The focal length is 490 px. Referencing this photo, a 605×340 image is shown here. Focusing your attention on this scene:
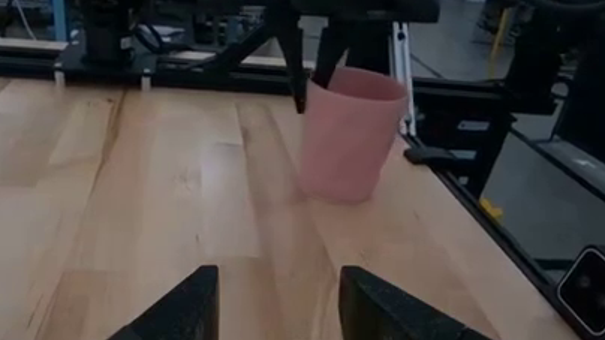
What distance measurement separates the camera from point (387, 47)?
2.204 feet

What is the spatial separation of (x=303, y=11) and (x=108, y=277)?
0.225 m

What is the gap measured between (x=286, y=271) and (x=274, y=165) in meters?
0.163

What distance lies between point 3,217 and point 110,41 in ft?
1.088

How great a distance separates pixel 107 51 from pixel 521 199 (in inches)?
89.04

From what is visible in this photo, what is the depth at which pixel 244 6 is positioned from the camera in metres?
0.394

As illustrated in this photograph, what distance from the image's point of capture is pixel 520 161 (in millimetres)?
2863

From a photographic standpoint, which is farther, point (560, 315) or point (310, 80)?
point (310, 80)

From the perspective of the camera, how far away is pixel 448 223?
43.9cm

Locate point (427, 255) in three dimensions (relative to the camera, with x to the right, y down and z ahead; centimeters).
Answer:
(9.7, 6.7, 39.0)

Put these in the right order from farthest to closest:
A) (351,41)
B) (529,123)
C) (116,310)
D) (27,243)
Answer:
1. (529,123)
2. (351,41)
3. (27,243)
4. (116,310)

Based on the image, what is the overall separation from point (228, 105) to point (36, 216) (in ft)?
1.020

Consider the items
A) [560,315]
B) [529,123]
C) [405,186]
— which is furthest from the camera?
[529,123]

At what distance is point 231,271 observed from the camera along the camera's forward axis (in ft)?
1.076

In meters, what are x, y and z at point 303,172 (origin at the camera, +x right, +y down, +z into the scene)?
(-0.001, 0.003, 0.453)

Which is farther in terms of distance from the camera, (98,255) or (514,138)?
(514,138)

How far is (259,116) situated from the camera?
59.6 centimetres

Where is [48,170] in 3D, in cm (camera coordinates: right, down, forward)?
(-22.3, -0.1, 40.4)

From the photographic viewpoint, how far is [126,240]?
13.25 inches

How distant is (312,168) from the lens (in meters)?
0.442

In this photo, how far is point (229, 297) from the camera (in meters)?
0.306

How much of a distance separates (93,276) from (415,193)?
306mm

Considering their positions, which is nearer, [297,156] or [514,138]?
[297,156]
